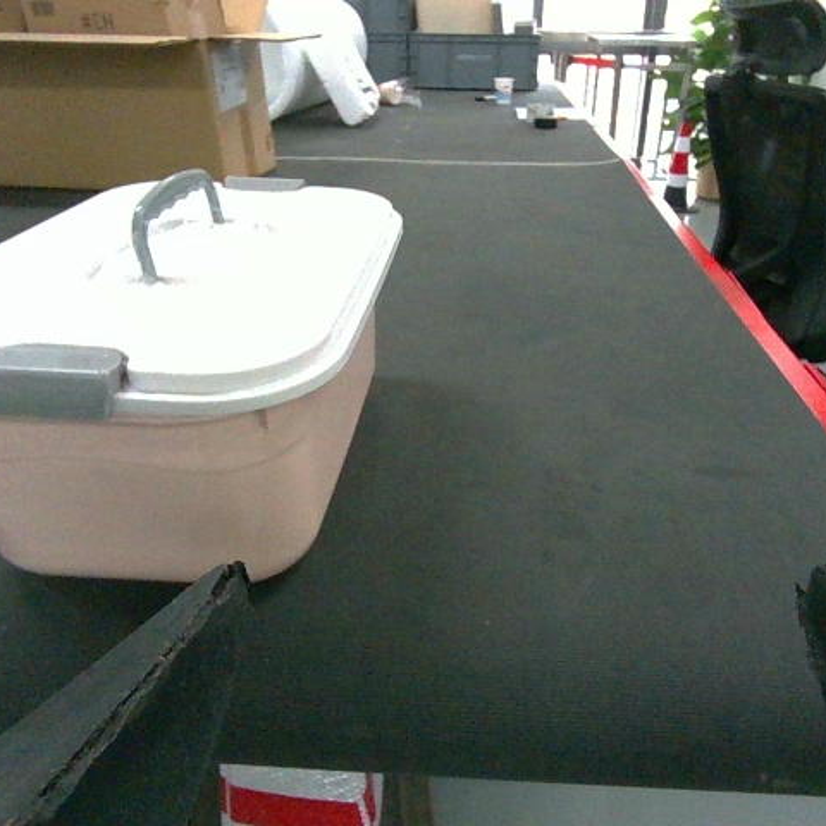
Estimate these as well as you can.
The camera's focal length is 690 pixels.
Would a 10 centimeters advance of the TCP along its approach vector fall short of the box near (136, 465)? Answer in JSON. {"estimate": true}
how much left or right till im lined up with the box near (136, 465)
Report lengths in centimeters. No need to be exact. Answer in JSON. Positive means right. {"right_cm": -17}
